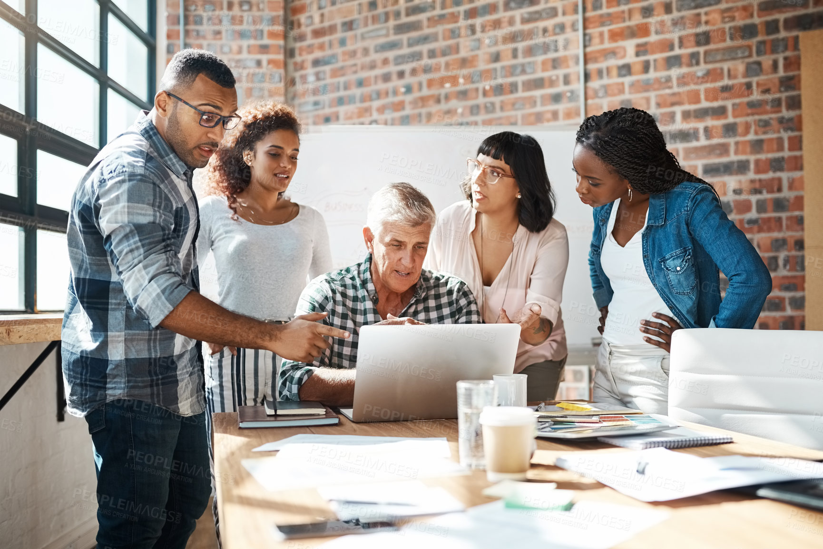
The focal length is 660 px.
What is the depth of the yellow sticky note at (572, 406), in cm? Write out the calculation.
Opposite edges: (556, 405), (592, 408)
Real span ≈ 8.5 cm
Apparent span = √((592 - 556)² + (408 - 405)²) = 36 px
Distance = focal length · real span / apparent span = 660 · 8.5 / 36 = 155.8 cm
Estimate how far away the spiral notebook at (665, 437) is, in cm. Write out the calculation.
Opposite edges: (598, 438), (732, 441)
Real span ≈ 24.3 cm
Apparent span = √((732 - 598)² + (441 - 438)²) = 134 px
Distance = focal length · real span / apparent span = 660 · 24.3 / 134 = 119.7 cm
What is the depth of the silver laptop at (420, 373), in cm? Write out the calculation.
Opposite edges: (356, 373), (514, 369)
Real span ≈ 33.1 cm
Apparent span = √((514 - 356)² + (373 - 369)²) = 158 px
Distance = focal length · real span / apparent span = 660 · 33.1 / 158 = 138.3 cm
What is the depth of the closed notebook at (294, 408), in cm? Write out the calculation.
Opposite edges: (264, 407), (324, 407)
Real span ≈ 13.4 cm
Apparent span = 324 - 264 = 60 px
Distance = focal length · real span / apparent span = 660 · 13.4 / 60 = 147.4 cm
